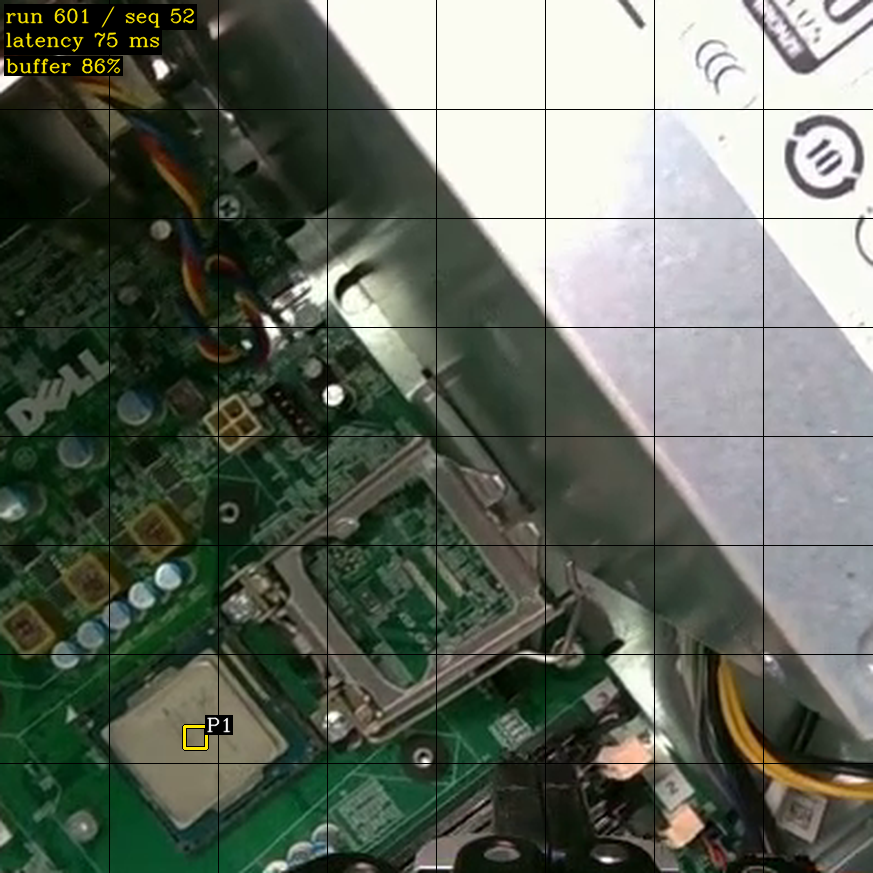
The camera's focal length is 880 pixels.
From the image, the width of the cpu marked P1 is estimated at 1.3 inches.
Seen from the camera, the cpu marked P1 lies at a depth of 8.0 inches.
